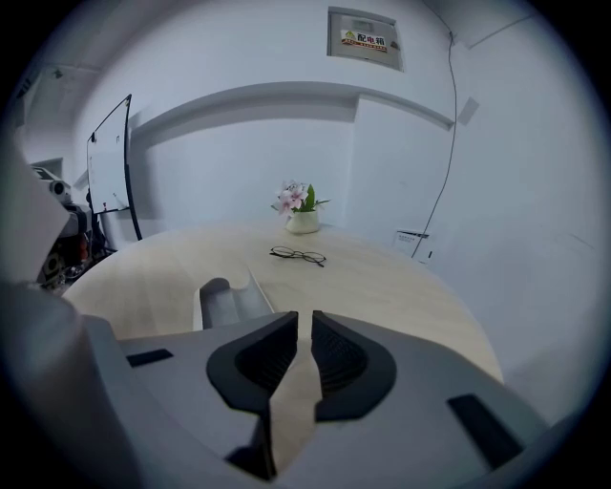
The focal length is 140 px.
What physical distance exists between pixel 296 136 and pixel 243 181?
0.46 metres

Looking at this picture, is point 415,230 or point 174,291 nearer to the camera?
point 174,291

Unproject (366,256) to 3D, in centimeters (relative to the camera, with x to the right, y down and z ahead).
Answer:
(17.1, 4.1, 38.8)

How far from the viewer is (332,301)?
8.78 inches

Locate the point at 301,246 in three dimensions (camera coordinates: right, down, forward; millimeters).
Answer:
(-13, 14, 417)

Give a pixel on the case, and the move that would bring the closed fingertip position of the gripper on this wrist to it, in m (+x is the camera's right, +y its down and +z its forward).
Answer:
(226, 304), offset (-0.114, 0.042, 0.089)

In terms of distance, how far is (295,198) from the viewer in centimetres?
43.3

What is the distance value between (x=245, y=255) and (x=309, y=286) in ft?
0.62

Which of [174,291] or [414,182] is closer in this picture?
[174,291]

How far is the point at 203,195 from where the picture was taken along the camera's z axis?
95.2cm

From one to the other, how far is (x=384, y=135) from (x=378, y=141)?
5.8 centimetres

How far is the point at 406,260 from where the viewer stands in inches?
14.98

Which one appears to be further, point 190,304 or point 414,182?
point 414,182

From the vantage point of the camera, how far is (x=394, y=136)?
0.67 meters

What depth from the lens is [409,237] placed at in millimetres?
871

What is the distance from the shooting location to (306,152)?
2.709 ft

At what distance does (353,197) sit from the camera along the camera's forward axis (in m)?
0.86

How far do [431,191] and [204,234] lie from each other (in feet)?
4.30
